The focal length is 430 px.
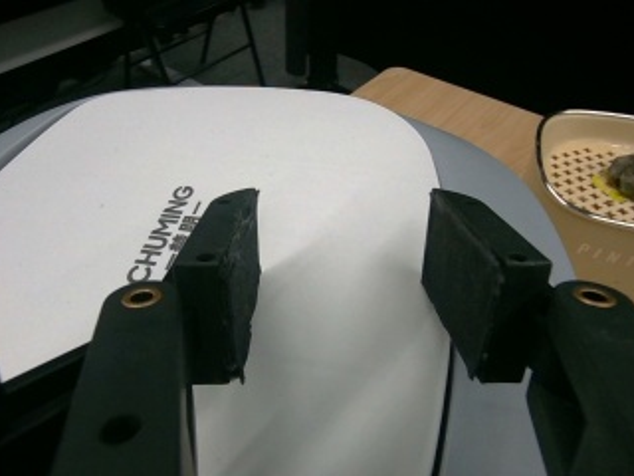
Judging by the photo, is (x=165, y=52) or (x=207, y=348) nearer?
(x=207, y=348)

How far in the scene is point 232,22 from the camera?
2.242 meters

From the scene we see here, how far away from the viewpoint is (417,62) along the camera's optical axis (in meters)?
1.264

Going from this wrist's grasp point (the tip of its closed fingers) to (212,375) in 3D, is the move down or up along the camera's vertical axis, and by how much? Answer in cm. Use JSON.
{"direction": "down", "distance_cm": 2.1}

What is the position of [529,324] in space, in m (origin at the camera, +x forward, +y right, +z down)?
(0.081, 0.040, 0.016)

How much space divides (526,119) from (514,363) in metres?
0.592

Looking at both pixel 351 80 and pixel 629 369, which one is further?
pixel 351 80

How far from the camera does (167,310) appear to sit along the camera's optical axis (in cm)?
7.0

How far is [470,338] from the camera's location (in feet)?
0.289

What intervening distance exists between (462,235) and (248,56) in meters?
2.119

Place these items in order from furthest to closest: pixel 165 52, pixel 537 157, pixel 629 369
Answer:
pixel 165 52, pixel 537 157, pixel 629 369

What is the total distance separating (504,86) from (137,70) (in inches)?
61.74

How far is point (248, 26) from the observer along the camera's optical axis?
1728 mm

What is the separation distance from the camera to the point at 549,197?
31.2cm

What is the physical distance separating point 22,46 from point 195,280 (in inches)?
74.99

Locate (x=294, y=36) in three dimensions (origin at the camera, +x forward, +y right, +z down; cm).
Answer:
(151.3, -8.1, -71.3)

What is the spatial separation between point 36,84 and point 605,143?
2.156m

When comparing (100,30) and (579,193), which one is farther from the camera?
(100,30)

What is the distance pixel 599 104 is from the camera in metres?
0.914

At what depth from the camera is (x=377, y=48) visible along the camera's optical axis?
1.368 metres

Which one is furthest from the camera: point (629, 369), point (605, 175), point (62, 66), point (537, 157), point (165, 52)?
point (165, 52)

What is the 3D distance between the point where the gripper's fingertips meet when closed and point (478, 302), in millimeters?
36

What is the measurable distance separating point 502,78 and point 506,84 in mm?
18

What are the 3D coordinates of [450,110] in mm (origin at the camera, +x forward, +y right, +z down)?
(608, 189, -181)

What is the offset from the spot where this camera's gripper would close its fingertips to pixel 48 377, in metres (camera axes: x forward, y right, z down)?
(-0.048, -0.051, 0.015)

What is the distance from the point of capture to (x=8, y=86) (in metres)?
1.779

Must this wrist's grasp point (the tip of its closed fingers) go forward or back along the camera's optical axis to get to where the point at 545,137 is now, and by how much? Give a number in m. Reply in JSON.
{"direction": "forward", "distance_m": 0.252}
